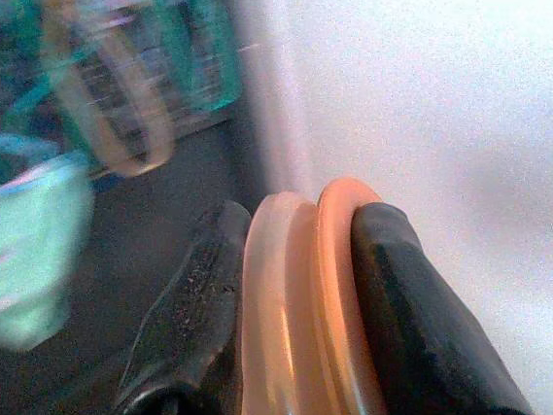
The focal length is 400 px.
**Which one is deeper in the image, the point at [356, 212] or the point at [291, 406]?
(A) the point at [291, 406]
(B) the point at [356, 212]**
(B)

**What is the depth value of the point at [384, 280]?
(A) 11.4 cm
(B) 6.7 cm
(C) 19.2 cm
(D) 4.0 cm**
(B)

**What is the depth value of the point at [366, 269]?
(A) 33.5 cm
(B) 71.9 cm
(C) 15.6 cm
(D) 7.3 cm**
(D)

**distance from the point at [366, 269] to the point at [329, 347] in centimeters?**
1.6 cm.

